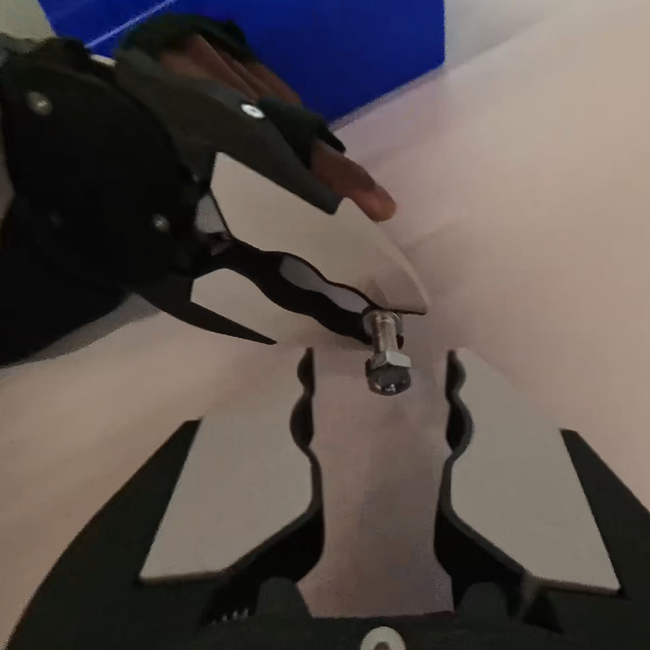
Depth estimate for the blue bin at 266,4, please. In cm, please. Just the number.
26.1

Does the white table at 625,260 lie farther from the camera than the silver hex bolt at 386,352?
yes

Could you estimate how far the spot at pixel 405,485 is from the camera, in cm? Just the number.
16.2

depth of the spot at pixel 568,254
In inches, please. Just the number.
7.5

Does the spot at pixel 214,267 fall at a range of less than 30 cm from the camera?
yes

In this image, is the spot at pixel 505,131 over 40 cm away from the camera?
no

